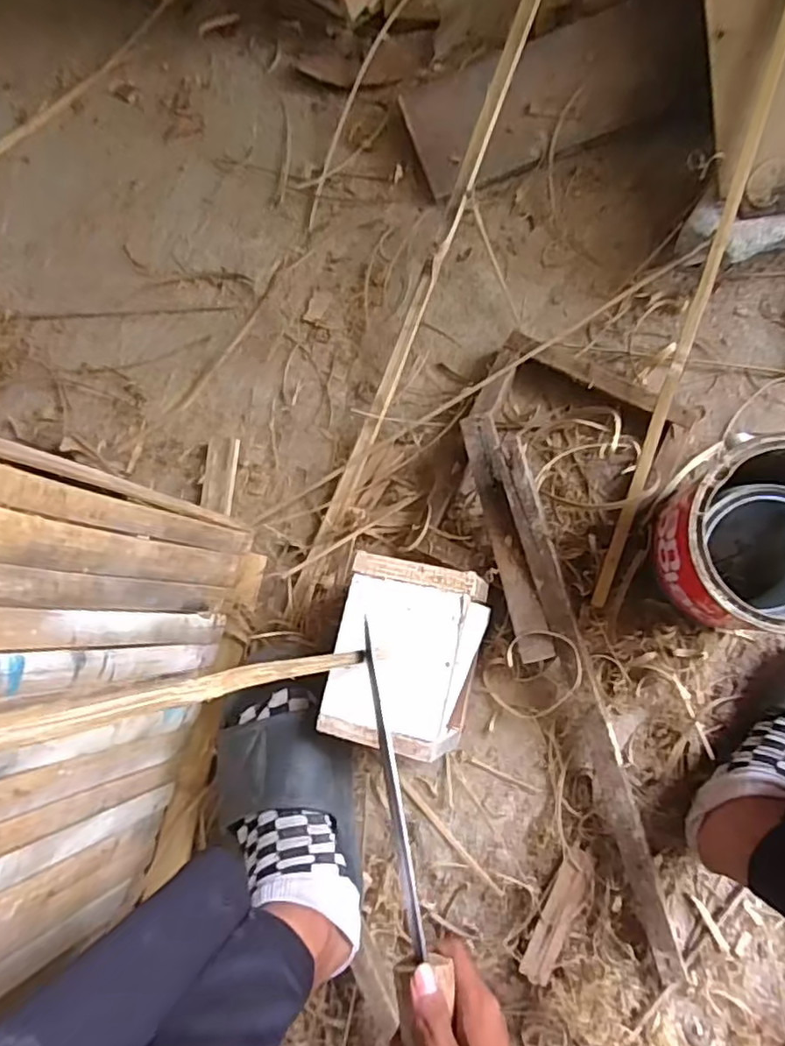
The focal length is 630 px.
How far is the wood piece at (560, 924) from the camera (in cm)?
61.4
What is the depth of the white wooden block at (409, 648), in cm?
58.2
